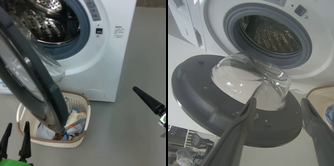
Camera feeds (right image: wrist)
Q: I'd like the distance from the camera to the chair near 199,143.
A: 2334 millimetres.
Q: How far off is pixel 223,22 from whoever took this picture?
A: 401 millimetres.
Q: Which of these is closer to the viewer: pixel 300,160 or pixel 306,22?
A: Pixel 306,22.
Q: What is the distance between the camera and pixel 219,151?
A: 61 millimetres.
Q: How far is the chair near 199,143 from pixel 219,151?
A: 2690 millimetres.
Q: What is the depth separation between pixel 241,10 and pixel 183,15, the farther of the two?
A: 122 millimetres.
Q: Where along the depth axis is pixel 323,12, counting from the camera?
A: 209 millimetres.
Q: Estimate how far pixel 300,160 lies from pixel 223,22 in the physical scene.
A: 766 millimetres.
